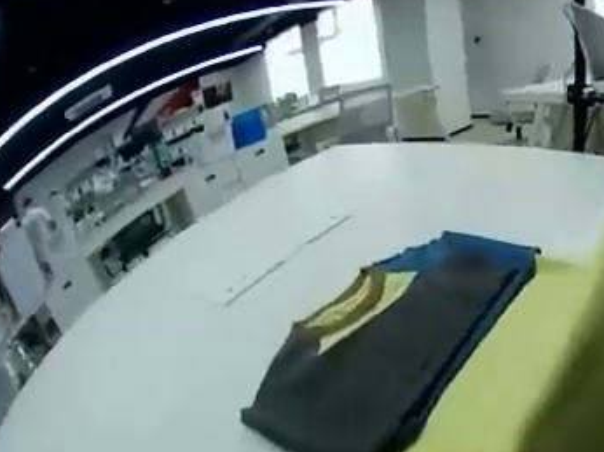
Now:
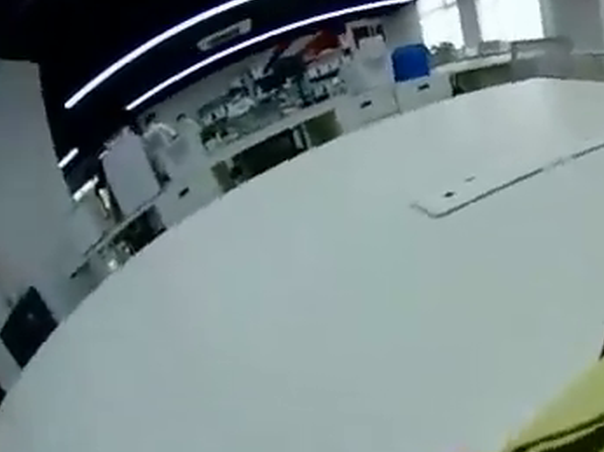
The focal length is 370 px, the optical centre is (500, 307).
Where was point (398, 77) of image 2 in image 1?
[238, 145]
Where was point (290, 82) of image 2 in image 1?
[148, 149]
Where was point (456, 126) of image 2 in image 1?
[255, 220]
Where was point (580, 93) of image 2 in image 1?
[357, 164]
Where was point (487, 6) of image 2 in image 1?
[330, 49]
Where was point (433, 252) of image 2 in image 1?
[218, 331]
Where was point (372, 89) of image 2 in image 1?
[215, 162]
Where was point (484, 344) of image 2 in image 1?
[230, 375]
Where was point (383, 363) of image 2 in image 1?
[194, 391]
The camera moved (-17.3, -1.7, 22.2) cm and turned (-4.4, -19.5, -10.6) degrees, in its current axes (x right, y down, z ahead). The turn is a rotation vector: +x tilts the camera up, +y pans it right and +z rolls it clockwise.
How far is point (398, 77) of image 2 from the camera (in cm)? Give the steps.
Match in image 1: (238, 145)
Lens distortion: too large to triangulate
Estimated depth ≈ 209.2 cm
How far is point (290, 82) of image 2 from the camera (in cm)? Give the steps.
Match in image 1: (148, 149)
Lens distortion: too large to triangulate
Estimated depth ≈ 412.9 cm
